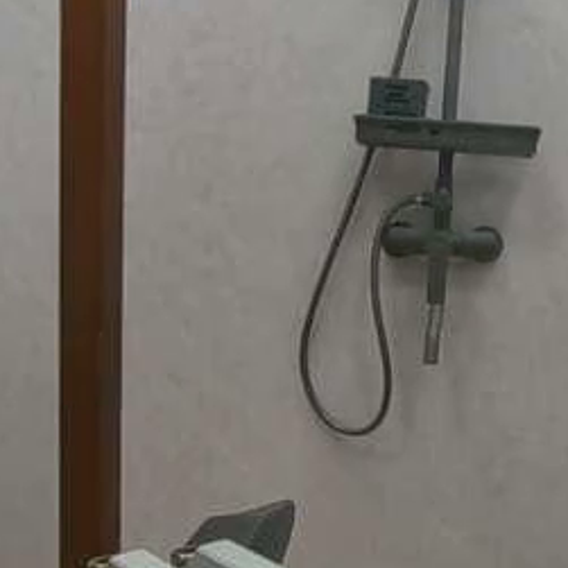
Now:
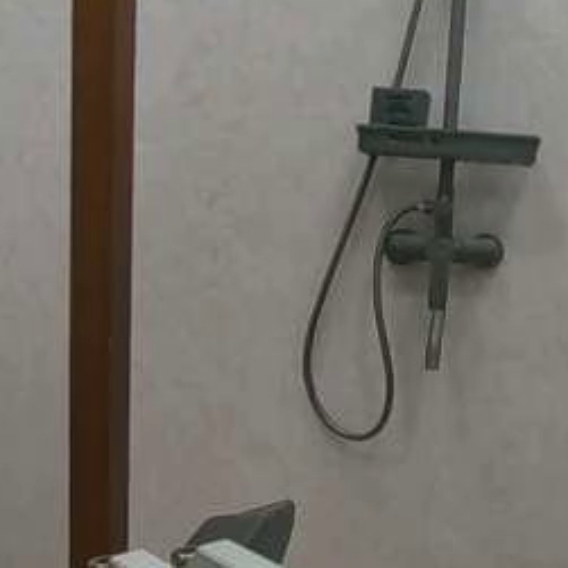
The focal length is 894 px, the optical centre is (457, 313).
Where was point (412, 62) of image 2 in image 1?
[411, 51]
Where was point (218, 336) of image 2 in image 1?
[213, 330]
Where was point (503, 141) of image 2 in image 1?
[503, 132]
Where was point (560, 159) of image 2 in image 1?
[560, 151]
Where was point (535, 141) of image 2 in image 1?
[535, 132]
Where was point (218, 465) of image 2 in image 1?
[213, 461]
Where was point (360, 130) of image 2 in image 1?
[358, 120]
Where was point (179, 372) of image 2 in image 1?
[174, 367]
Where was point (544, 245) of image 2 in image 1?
[544, 238]
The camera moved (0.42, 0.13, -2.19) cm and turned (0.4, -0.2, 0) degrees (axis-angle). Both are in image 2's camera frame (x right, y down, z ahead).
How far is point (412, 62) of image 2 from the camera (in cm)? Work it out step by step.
Match in image 1: (411, 51)
Lens distortion: small
Corrected for the turn = (411, 51) rotated by (-0.4, 0.2, 0) degrees = (414, 58)
Shift in y = 58 − 62 = -4 px, too small to triangulate
Depth by eye ≈ 146.1 cm
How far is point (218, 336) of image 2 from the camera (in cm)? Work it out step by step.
Match in image 1: (213, 330)
Lens distortion: small
Corrected for the turn = (213, 330) rotated by (-0.4, 0.2, 0) degrees = (216, 336)
Shift in x = 216 − 218 = -2 px, too small to triangulate
Depth by eye ≈ 152.2 cm
